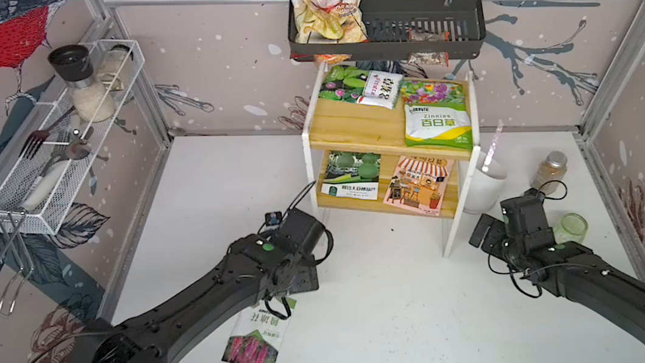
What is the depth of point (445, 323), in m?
0.891
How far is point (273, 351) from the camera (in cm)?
85.5
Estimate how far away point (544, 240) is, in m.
0.707
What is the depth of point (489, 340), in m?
0.876
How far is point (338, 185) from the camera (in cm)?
91.1
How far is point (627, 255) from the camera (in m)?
0.997
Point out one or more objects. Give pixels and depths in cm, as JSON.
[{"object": "white cup", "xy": [497, 170], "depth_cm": 102.8}, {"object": "dark green lower seed bag", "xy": [355, 176], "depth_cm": 92.9}, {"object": "wooden two-tier shelf", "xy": [383, 144], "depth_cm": 75.5}, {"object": "pink straw spoon", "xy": [488, 158], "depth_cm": 103.5}, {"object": "pink shop picture packet", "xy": [420, 184], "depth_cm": 91.0}]
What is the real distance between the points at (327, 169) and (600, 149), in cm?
81.9
